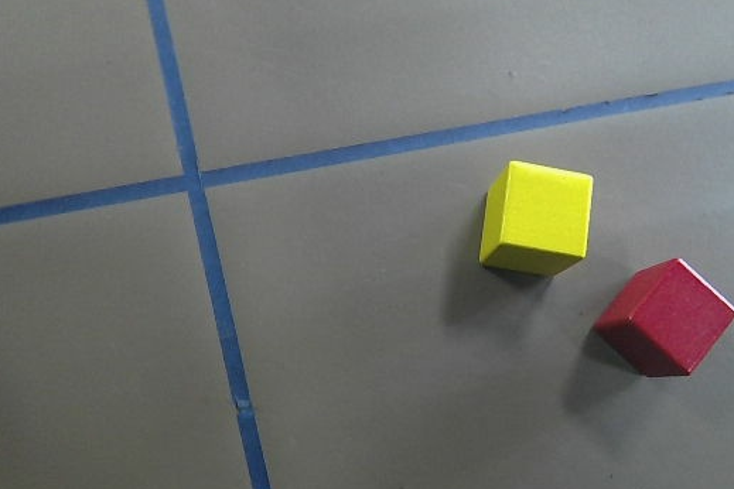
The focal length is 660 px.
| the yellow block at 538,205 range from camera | 0.363 metres |
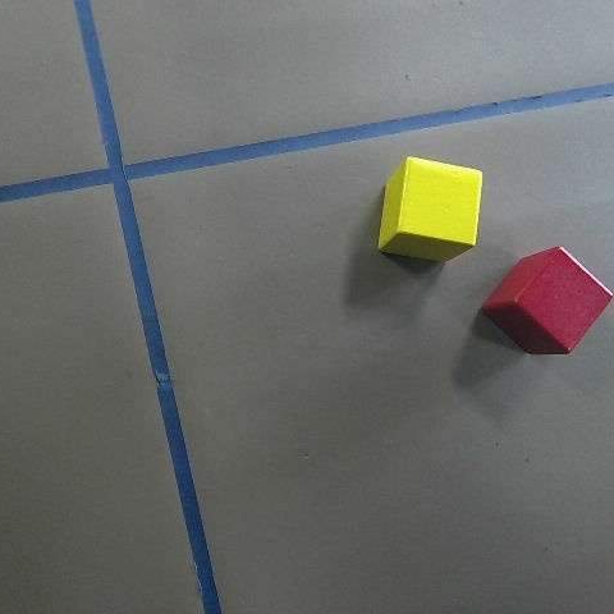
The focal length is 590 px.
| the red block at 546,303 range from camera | 0.363 metres |
